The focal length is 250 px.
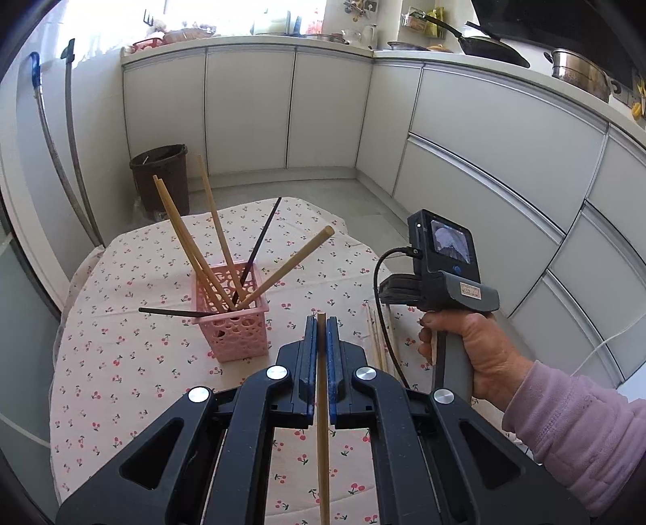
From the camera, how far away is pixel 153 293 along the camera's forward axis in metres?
0.333

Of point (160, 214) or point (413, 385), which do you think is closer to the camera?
point (413, 385)

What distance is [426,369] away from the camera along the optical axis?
11.61 inches

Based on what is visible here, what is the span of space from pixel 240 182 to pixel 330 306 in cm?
104.5

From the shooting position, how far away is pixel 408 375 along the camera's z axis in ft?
0.947

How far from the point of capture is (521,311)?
55.1 centimetres

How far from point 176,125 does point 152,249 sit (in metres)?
0.807

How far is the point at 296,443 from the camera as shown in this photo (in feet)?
0.704

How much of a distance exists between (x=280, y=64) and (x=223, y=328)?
113.1cm

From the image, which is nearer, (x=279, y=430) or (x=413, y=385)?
(x=279, y=430)

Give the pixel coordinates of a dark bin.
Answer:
[163, 175]

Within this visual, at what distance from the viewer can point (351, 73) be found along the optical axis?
37.57 inches

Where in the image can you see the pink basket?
(238, 331)

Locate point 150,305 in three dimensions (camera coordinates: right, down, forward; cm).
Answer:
(-26.8, 6.6, 31.6)

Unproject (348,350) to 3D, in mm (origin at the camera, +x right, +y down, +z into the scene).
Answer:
(10, 35, 96)

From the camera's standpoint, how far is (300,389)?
0.241 ft

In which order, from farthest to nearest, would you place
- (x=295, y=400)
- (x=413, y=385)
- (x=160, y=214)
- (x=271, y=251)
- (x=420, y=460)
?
(x=160, y=214) → (x=271, y=251) → (x=413, y=385) → (x=295, y=400) → (x=420, y=460)

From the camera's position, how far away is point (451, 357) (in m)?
0.178

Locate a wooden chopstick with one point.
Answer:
(322, 444)

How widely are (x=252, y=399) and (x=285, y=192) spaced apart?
1208 millimetres
